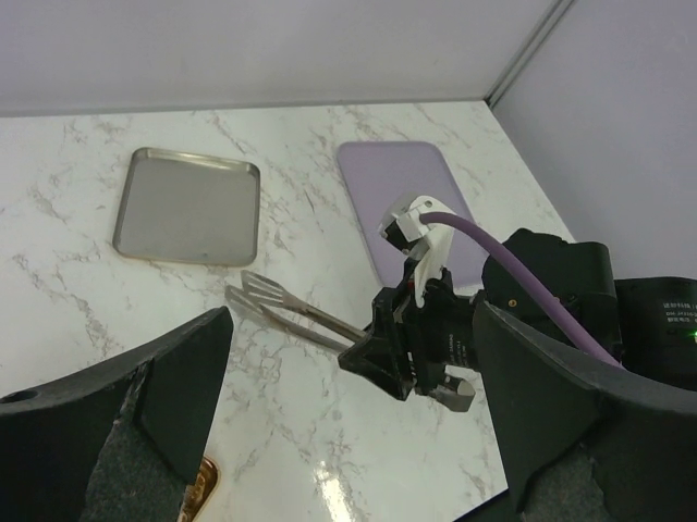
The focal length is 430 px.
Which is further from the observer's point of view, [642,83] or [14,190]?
[642,83]

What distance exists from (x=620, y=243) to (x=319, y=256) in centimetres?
60.2

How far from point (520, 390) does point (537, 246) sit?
0.521ft

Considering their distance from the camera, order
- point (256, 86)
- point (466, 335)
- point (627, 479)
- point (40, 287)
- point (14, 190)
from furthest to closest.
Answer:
point (256, 86) > point (14, 190) > point (40, 287) > point (466, 335) > point (627, 479)

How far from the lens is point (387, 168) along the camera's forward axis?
2.545ft

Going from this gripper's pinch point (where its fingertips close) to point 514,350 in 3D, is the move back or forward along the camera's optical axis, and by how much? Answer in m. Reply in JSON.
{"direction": "back", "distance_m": 0.038}

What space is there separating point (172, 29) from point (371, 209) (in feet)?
1.29

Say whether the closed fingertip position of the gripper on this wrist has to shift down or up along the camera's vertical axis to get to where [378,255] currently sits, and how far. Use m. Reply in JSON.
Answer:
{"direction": "up", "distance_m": 0.031}

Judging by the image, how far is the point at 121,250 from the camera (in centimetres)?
55.4

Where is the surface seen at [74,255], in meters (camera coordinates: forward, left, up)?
(0.534, 0.354, 0.010)

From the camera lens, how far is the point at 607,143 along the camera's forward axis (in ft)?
2.67

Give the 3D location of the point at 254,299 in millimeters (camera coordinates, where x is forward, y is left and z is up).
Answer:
(576, 136, -50)

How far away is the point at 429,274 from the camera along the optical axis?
0.33 metres

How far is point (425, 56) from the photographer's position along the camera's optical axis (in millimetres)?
826

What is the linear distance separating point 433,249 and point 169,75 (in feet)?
1.84

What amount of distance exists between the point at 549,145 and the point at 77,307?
36.06 inches

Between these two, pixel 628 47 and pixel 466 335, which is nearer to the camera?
pixel 466 335

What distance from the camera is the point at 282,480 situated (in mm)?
488

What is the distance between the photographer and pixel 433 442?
22.26 inches

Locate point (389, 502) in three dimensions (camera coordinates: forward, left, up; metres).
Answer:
(0.512, -0.042, -0.291)

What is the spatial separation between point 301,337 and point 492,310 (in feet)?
1.51

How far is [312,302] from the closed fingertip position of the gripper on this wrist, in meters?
0.46

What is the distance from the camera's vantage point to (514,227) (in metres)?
0.81

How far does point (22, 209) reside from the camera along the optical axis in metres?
0.54

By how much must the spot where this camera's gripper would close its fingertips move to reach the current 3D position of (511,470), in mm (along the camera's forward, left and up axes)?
(-34, -44, -38)

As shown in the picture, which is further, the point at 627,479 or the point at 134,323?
the point at 134,323

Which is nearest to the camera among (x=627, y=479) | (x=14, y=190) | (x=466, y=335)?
(x=627, y=479)
